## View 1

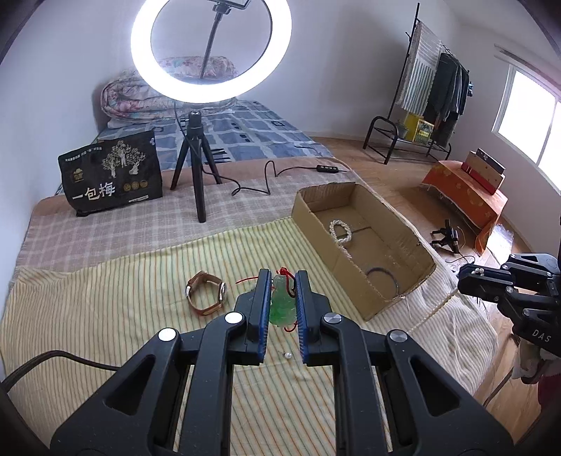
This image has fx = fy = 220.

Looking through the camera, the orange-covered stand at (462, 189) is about 117 cm away.
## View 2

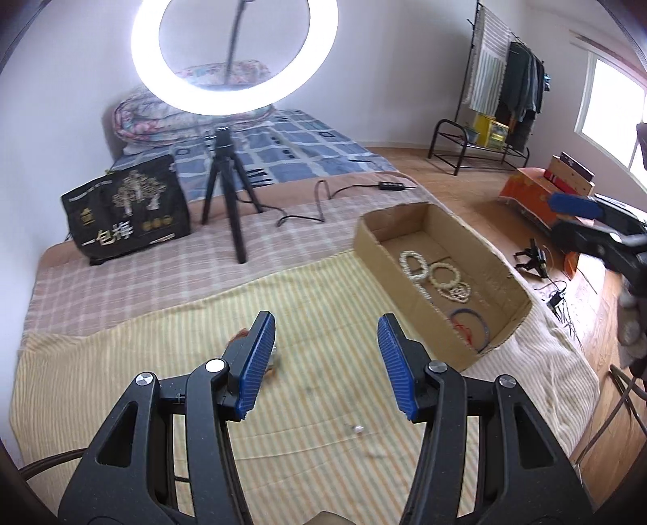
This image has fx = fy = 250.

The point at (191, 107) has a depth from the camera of 24 cm.
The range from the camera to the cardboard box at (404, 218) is 41 cm.
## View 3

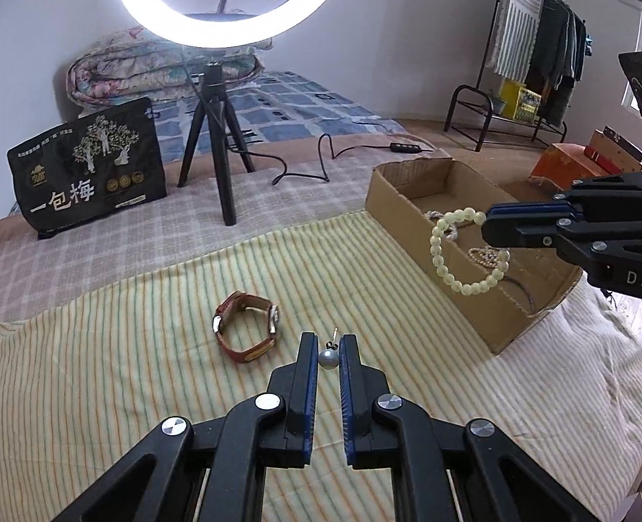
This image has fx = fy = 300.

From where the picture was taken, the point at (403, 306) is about 28 cm away.
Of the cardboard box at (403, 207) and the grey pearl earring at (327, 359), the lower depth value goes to the grey pearl earring.
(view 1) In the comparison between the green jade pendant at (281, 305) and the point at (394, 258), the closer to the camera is the green jade pendant at (281, 305).
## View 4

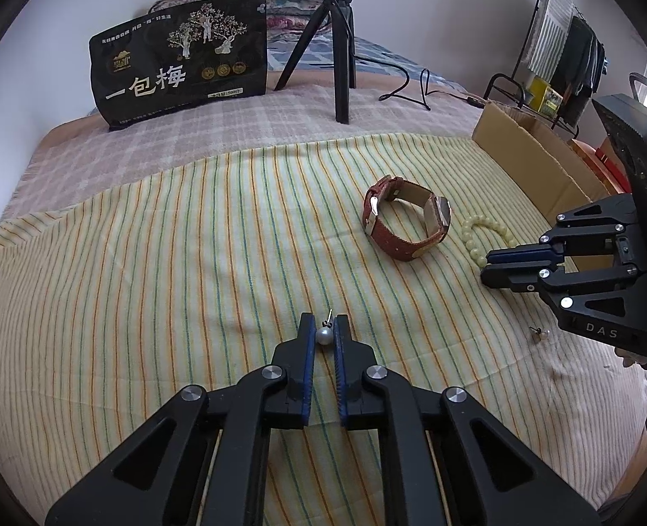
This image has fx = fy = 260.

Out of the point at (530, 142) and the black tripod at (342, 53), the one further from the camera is the black tripod at (342, 53).
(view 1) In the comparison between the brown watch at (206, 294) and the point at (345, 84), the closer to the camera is the brown watch at (206, 294).
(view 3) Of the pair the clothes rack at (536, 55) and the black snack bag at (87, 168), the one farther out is the clothes rack.
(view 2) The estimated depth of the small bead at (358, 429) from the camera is 20 cm.
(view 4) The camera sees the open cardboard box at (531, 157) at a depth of 20 cm.
